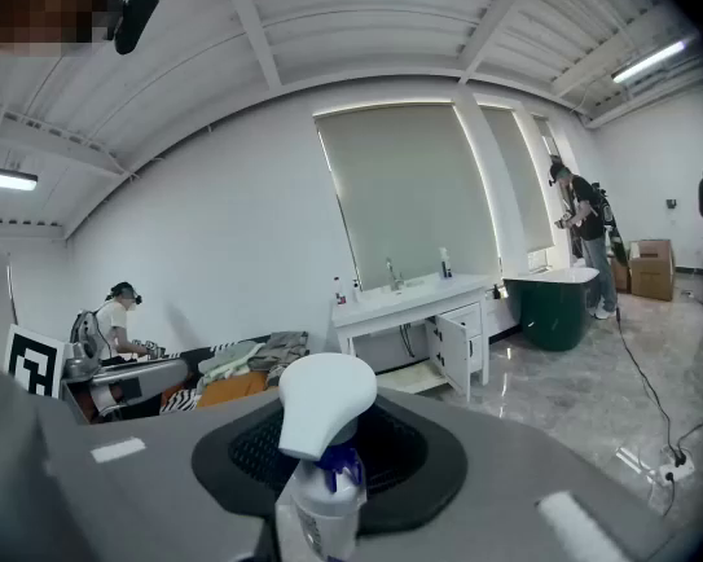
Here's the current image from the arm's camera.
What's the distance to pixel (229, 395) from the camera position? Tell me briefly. About 91cm from the camera.
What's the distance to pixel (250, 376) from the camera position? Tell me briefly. About 108cm from the camera.
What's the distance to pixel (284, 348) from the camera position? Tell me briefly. About 123cm from the camera.
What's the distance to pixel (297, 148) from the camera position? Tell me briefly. About 142cm from the camera.
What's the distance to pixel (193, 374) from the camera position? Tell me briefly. About 128cm from the camera.
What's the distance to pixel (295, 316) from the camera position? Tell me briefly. About 151cm from the camera.
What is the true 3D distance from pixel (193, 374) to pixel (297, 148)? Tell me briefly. Around 215cm, point to point.
